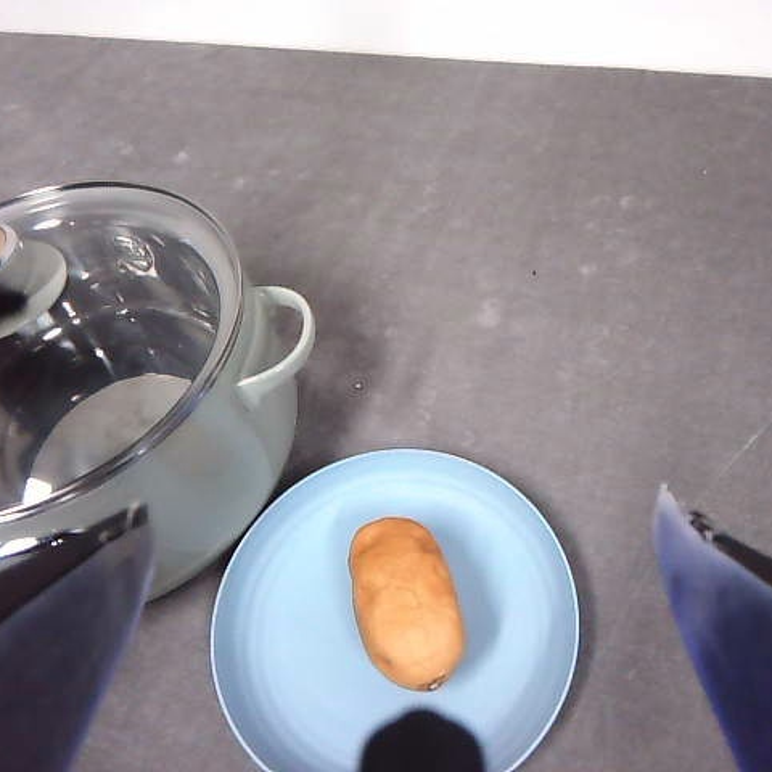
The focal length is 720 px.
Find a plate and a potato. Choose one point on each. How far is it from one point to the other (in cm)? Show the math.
Plate: at (306, 698), depth ≈ 39.7 cm
Potato: at (406, 599), depth ≈ 36.9 cm
Offset across the image ≈ 8.3 cm
Depth offset = 39.7 − 36.9 = 2.8 cm
Total distance = √(offset across the image² + depth offset²) = √(8.3² + 2.8²) = 8.8 cm
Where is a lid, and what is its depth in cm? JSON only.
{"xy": [8, 417], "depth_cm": 48.3}
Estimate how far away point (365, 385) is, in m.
0.526
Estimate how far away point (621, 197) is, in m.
0.609
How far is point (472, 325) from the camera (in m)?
0.547
